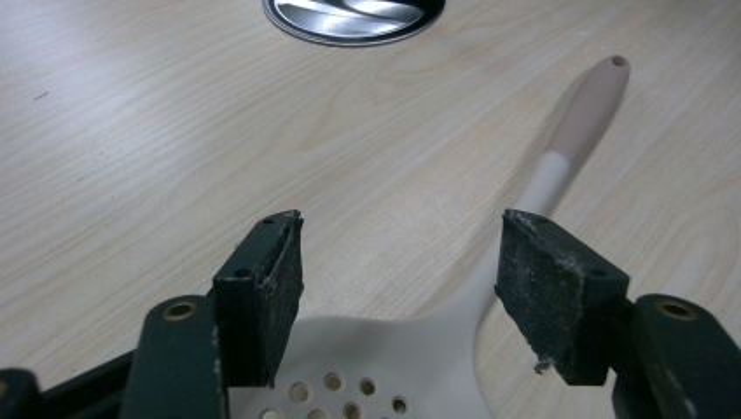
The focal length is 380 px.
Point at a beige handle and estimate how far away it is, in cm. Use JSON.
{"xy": [582, 126], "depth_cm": 23.7}
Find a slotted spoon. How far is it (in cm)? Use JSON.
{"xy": [369, 369], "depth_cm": 14.9}
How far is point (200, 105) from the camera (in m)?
0.23
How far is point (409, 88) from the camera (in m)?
0.25
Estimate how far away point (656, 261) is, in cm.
18.6
